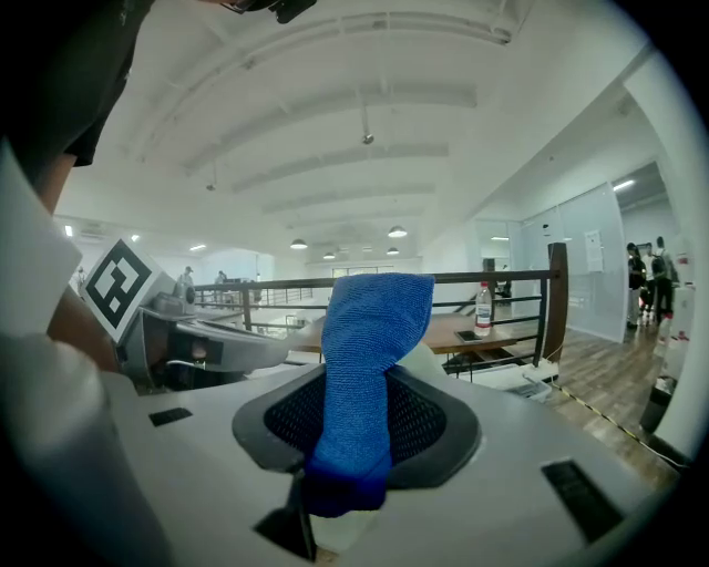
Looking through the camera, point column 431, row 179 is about 3.63 m away.
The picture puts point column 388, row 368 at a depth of 0.09 m.
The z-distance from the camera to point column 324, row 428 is 0.08 m.
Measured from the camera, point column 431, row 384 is 0.06 m away.
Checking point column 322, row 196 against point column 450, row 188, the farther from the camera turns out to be point column 322, row 196.
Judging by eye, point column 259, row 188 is 3.69 m from the camera.
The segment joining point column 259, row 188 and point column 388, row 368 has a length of 5.04 m.
